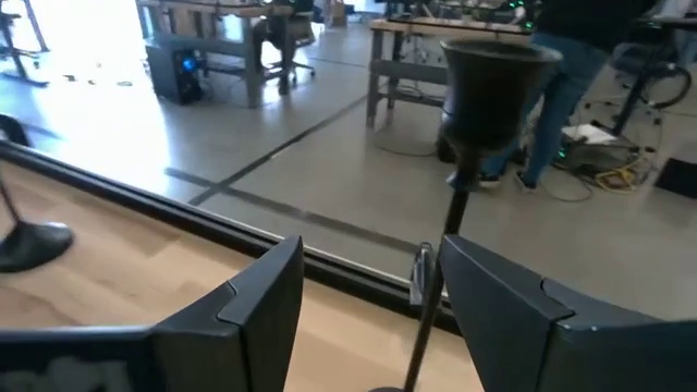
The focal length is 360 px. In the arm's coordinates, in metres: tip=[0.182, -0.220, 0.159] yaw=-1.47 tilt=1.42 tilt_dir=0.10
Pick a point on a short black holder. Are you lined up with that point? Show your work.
Short black holder: at (35, 243)
Spot straight below the gripper: below the image
Offset right in the image ≈ -0.313 m
Offset up in the image ≈ 0.191 m
Image right, in the arm's axes = (cos(yaw), sin(yaw)) = (cos(-1.47), sin(-1.47)) = (0.101, -0.995)
Image up, in the arm's axes = (-sin(yaw), cos(yaw)) = (0.995, 0.101)
Move = offset right × image right + offset up × image up = -0.313 × (0.101, -0.995) + 0.191 × (0.995, 0.101) = (0.158, 0.331) m
New position = tip + move = (0.182, -0.220) + (0.158, 0.331) = (0.340, 0.111) m
Length of the move = √(0.158² + 0.331²) = 0.367 m
Lined up (within 0.02 m)? 0.367 ≥ 0.02, so no
